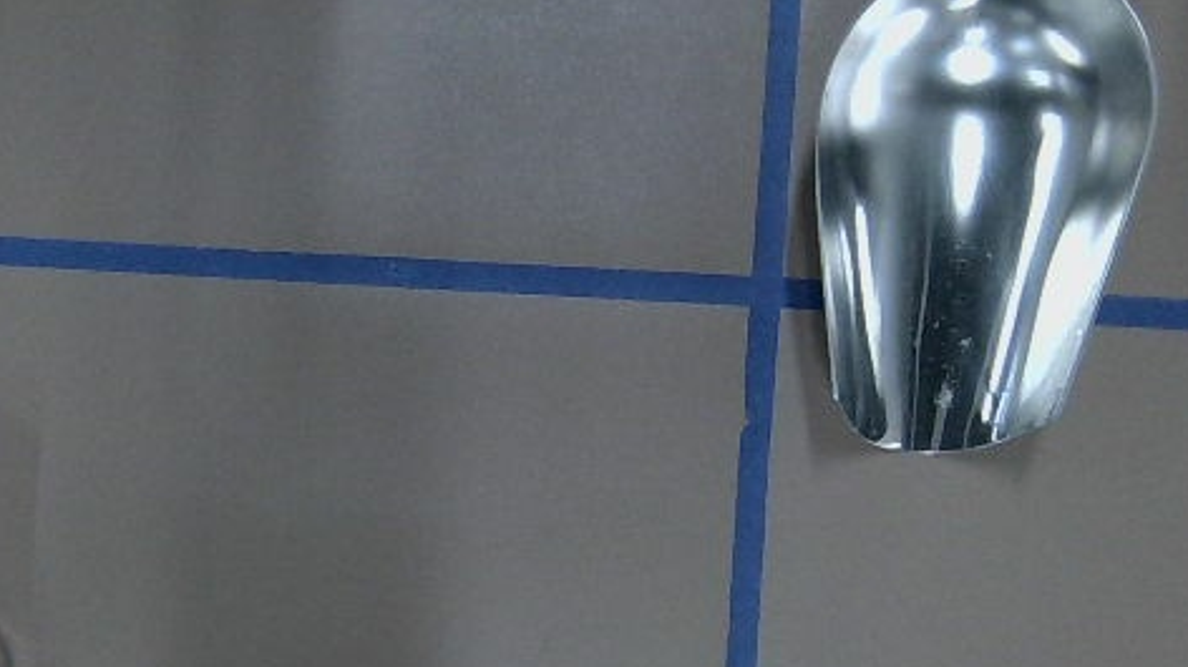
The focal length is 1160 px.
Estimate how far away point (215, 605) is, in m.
0.392
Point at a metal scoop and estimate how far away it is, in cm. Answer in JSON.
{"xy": [975, 200], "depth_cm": 35.5}
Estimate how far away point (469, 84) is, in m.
0.391
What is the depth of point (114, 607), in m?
0.394
